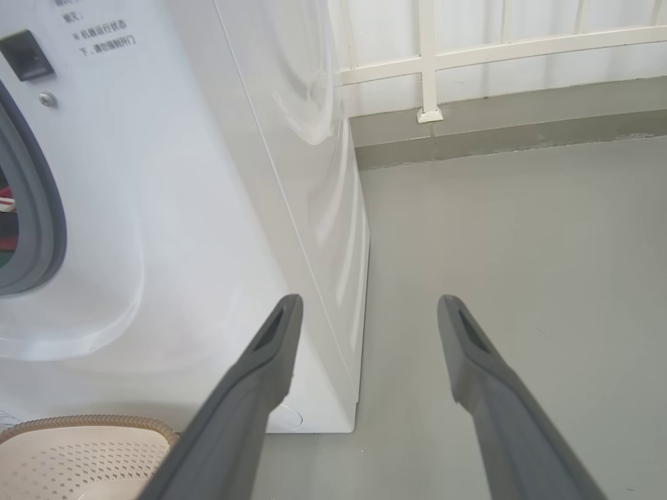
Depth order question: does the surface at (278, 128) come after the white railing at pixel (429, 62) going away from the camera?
No
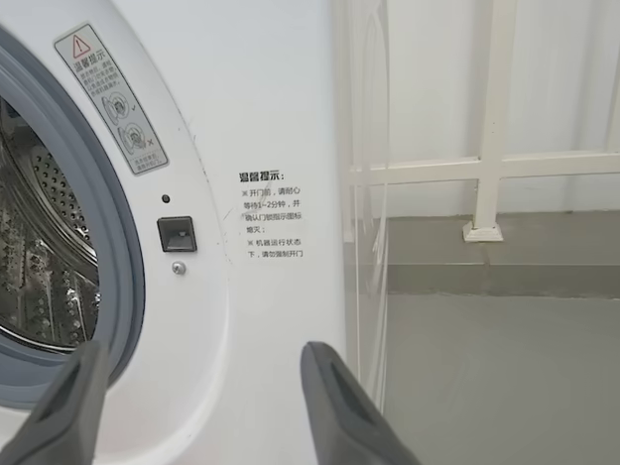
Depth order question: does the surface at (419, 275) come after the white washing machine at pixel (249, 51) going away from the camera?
Yes
